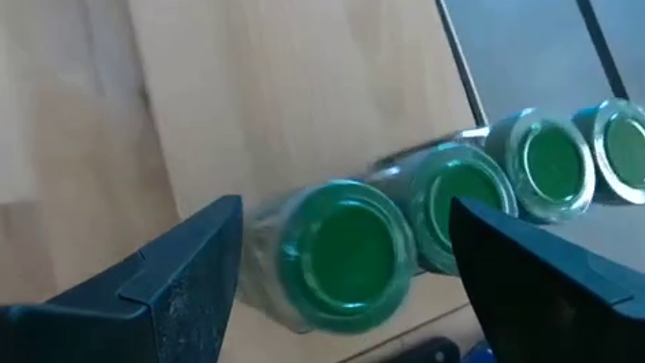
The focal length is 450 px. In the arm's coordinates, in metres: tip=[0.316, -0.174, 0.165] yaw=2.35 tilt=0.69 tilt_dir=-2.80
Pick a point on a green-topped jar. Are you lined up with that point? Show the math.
Green-topped jar: pixel (330, 254)
Going straight down, the gripper lands at: (313, 220)
Error right in the image ≈ 0.006 m
Error up in the image ≈ -0.010 m
Image right, in the arm's axes = (cos(yaw), sin(yaw)) = (cos(2.35), sin(2.35)) = (-0.703, 0.711)
Image up, in the arm's axes = (-sin(yaw), cos(yaw)) = (-0.711, -0.703)
Move = error right * image right + error up * image up = 0.006 * (-0.703, 0.711) + (-0.010) * (-0.711, -0.703) = (0.003, 0.011) m
New position = tip + move = (0.316, -0.174) + (0.003, 0.011) = (0.319, -0.163) m
Distance to move = sqrt(0.003^2 + 0.011^2) = 0.011 m
Lined up (within 0.02 m)? 0.011 < 0.02, so yes
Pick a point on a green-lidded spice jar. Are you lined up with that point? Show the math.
Green-lidded spice jar: pixel (614, 126)
Going straight down, the gripper lands at: (313, 220)
Error right in the image ≈ 0.130 m
Error up in the image ≈ 0.042 m
Image right, in the arm's axes = (cos(yaw), sin(yaw)) = (cos(2.35), sin(2.35)) = (-0.703, 0.711)
Image up, in the arm's axes = (-sin(yaw), cos(yaw)) = (-0.711, -0.703)
Move = error right * image right + error up * image up = 0.130 * (-0.703, 0.711) + 0.042 * (-0.711, -0.703) = (-0.121, 0.063) m
New position = tip + move = (0.316, -0.174) + (-0.121, 0.063) = (0.195, -0.111) m
Distance to move = sqrt((-0.121)^2 + 0.063^2) = 0.136 m
Lined up (within 0.02 m)? 0.136 >= 0.02, so no
